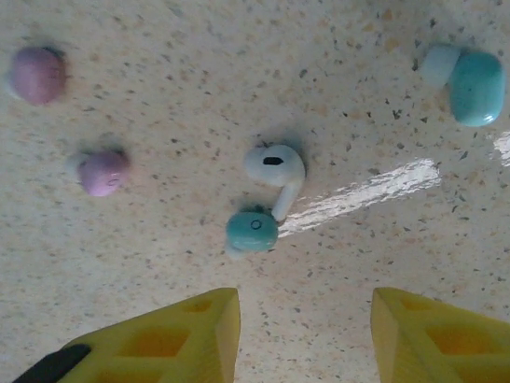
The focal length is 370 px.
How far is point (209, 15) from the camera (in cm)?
12.1
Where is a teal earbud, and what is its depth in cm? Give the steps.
Position in the image: (252, 231)
Endpoints: (227, 229), (277, 229)
Size in pixels = 277 - 227 = 50 px
Real size: about 2.0 cm
Depth = focal length * real size / size in pixels = 370 * 2.0 / 50 = 14.8 cm
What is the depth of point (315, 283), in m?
0.163
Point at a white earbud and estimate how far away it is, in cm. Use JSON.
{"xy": [275, 169], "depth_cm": 12.6}
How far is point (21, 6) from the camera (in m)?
0.134
